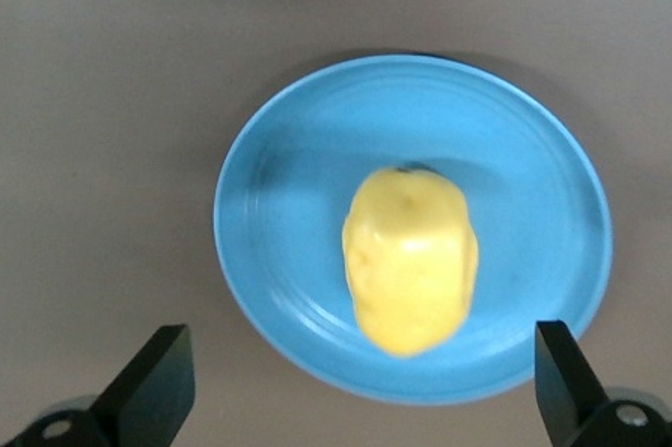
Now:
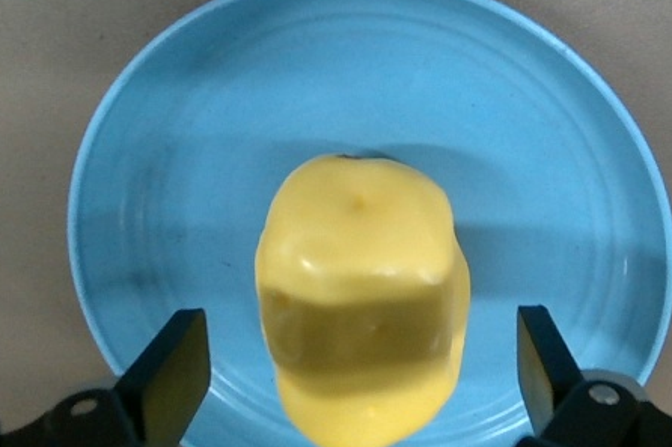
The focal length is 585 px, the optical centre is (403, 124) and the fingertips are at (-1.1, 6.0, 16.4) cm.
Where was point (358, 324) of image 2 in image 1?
[409, 274]
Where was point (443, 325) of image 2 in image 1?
[461, 276]
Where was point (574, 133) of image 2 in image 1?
[548, 153]
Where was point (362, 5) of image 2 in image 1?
[410, 72]
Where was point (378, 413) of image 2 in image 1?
[420, 330]
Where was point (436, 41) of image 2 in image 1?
[457, 93]
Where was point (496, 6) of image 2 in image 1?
[499, 81]
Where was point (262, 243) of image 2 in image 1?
[348, 223]
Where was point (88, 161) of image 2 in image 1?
[228, 169]
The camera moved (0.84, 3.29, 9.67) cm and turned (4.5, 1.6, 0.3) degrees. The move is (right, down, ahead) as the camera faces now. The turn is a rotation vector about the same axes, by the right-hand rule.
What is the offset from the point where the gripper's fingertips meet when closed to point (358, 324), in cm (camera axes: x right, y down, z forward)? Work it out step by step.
Same point in image 1: (409, 274)
Lens distortion: small
Corrected for the turn = (409, 274) rotated by (-4.5, -1.6, -0.3) degrees = (394, 324)
Parallax in x = 394 - 358 = 36 px
Pixels from centre = 394 - 403 = -9 px
Depth = (focal length · move right - pixels from centre · move ahead) / parallax = (585 · 0.84 - (-9) · 9.67) / 36 = (491.4 - (-87.03)) / 36 = 578.43 / 36 = 16.1 cm
Right of the camera = (x - centre x) · depth / focal length = (358 - 403) · 16.1 / 585 = -1.2 cm
Down from the camera = (y - centre y) · depth / focal length = (324 - 124) · 16.1 / 585 = 5.5 cm
From the fingertips = (right, down, depth) - fingertips = (-1.2, 5.5, 16.1) - (-1.1, 6.0, 16.4) = (-0.1, -0.5, -0.3) cm
Would the fingertips close on that exact spot? yes
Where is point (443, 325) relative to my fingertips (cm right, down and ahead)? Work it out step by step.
Same point in image 1: (461, 276)
Lens distortion: small
Corrected for the turn = (461, 276) rotated by (-4.5, -1.6, -0.3) degrees = (447, 325)
Parallax in x = 447 - 443 = 4 px, too small to triangulate
Depth by eye ≈ 16.4 cm
Right of the camera = (x - centre x) · depth / focal length = (443 - 403) · 16.4 / 585 = 1.1 cm
Down from the camera = (y - centre y) · depth / focal length = (325 - 124) · 16.4 / 585 = 5.6 cm
From the fingertips = (right, down, depth) - fingertips = (1.1, 5.6, 16.4) - (-1.1, 6.0, 16.4) = (2.2, -0.4, 0.0) cm
Would the fingertips close on that exact spot? maybe
